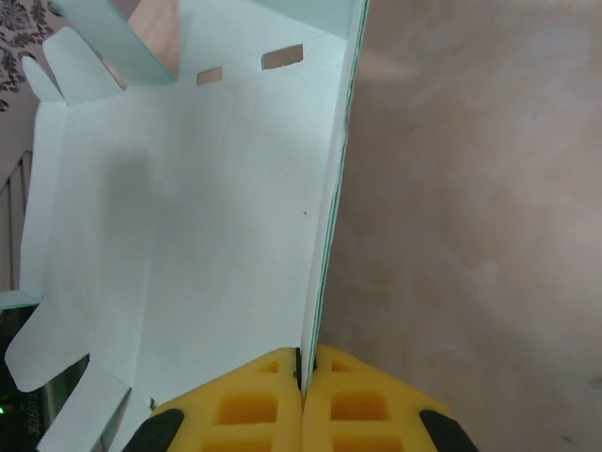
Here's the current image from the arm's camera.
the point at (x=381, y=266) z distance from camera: 122 millimeters
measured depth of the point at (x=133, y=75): 187 millimeters
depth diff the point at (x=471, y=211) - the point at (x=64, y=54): -96 millimeters
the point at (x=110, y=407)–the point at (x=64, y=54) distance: 192 millimeters
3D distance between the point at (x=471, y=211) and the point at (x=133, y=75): 173 millimeters
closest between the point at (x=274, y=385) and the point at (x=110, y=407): The point at (x=274, y=385)
